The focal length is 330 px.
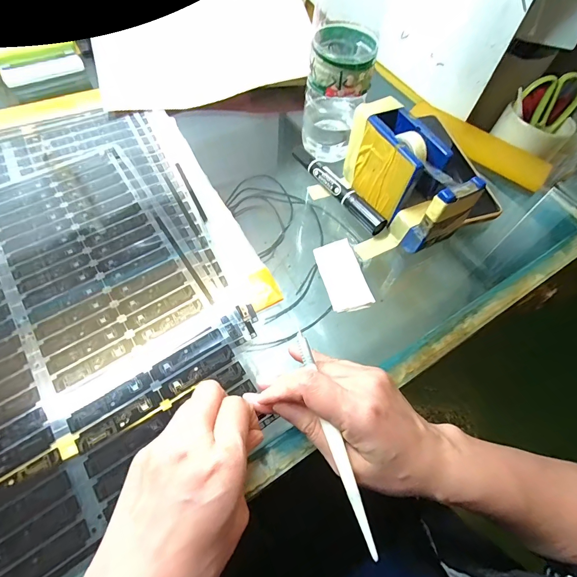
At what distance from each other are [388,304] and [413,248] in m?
0.19

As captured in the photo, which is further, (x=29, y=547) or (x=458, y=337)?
(x=458, y=337)

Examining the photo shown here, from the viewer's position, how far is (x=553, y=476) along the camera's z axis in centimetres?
24.5

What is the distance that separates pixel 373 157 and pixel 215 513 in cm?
31.1

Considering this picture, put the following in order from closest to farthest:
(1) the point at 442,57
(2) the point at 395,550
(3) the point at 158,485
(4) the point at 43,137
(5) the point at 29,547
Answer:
(3) the point at 158,485, (5) the point at 29,547, (2) the point at 395,550, (4) the point at 43,137, (1) the point at 442,57

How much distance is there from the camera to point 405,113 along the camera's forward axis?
318 mm

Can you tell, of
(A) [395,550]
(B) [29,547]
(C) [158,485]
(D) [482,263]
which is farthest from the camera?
(D) [482,263]

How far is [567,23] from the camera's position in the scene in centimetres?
36.0

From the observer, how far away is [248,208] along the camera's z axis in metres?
0.56

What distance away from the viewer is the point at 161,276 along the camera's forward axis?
30.1cm

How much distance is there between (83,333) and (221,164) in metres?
0.45

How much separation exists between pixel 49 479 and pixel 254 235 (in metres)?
0.40

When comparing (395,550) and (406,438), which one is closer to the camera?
(406,438)

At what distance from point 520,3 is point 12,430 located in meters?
0.58

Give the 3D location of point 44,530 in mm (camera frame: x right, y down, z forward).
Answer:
(-152, 151, 209)

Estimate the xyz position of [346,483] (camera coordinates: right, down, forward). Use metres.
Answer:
(0.035, 0.119, 0.204)

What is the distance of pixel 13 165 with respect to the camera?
0.36 metres

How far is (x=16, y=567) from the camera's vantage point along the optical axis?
0.660ft

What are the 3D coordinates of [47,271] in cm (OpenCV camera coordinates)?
(-21.4, -1.5, 29.6)

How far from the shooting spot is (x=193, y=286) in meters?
0.30

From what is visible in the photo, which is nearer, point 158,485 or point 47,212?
point 158,485

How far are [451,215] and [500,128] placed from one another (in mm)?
253

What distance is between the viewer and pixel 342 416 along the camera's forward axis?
0.20m
